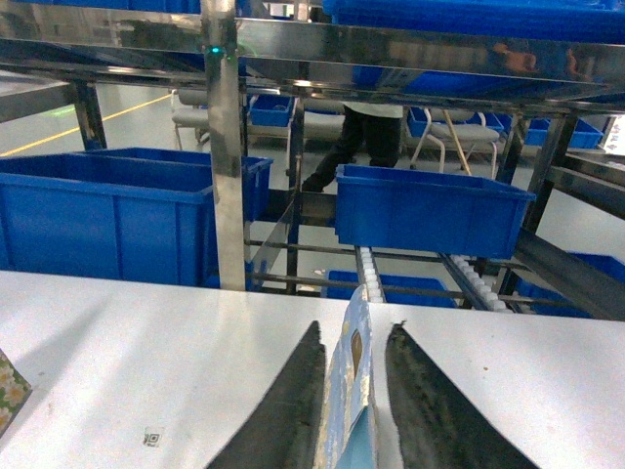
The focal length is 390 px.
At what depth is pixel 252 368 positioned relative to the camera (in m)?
0.455

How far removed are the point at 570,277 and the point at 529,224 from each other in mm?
364

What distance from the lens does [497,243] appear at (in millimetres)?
964

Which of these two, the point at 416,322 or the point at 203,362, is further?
the point at 416,322

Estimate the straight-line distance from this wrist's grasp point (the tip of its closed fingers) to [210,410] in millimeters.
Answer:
355

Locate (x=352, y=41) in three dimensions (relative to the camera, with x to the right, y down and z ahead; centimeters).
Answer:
(3.4, -20.8, 40.0)

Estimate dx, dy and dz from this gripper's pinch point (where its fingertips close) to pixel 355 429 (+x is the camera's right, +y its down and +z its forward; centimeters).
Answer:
(1.4, 9.4, 14.5)

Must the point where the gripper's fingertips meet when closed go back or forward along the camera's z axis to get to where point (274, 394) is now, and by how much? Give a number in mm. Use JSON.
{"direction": "back", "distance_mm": 28}

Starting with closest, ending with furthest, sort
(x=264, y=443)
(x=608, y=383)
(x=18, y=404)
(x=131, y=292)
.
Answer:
(x=264, y=443) < (x=18, y=404) < (x=608, y=383) < (x=131, y=292)

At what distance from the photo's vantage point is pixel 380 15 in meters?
0.400

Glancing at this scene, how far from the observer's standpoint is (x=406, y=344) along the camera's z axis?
88 mm

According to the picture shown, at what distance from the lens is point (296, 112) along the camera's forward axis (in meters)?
1.139

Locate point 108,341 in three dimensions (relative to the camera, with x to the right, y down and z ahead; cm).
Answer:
(-25.5, 11.9, 47.5)

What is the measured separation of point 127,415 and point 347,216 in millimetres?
670

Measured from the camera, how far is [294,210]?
1207 millimetres

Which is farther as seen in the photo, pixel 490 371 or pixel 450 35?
pixel 490 371

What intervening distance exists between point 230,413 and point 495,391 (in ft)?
0.956

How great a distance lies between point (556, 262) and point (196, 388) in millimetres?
847

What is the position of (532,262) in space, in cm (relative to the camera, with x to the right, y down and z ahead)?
(53.5, 4.6, 97.8)

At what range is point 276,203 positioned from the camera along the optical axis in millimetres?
1217

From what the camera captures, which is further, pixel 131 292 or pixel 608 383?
pixel 131 292

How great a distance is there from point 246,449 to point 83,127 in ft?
4.573

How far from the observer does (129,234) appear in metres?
0.625

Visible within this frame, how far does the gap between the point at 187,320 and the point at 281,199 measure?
0.740 meters

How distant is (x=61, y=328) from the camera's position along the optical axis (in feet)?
1.604

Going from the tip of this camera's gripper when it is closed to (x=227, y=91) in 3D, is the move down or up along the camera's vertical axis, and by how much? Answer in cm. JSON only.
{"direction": "up", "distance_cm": 19.7}

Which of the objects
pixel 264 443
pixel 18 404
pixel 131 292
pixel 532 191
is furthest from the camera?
pixel 532 191
